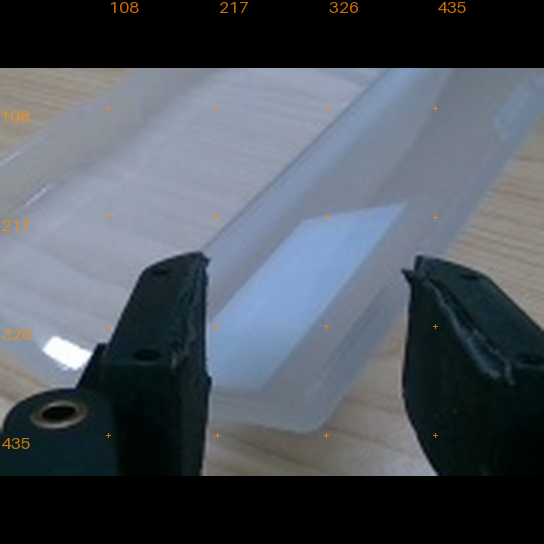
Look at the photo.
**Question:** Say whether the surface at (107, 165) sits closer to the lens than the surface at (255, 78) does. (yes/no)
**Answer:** yes

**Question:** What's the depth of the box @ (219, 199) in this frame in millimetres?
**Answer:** about 209 mm

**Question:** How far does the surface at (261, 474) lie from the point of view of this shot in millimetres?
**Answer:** about 150 mm

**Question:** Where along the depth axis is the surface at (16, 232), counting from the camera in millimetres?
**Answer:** about 199 mm

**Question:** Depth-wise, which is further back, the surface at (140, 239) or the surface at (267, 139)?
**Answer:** the surface at (267, 139)

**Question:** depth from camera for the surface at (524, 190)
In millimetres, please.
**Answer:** about 214 mm

